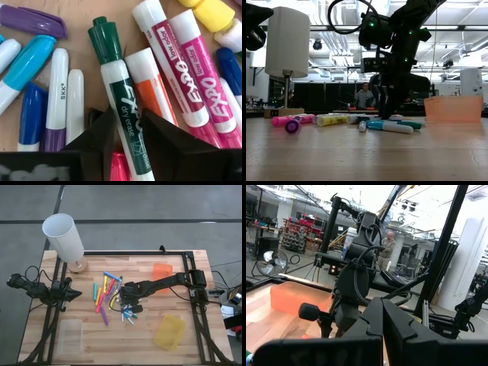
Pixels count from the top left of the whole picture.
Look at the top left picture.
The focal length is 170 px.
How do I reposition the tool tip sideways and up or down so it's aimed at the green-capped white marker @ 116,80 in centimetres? 1.0 left, 2.7 up
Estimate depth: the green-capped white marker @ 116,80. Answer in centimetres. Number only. 9.8
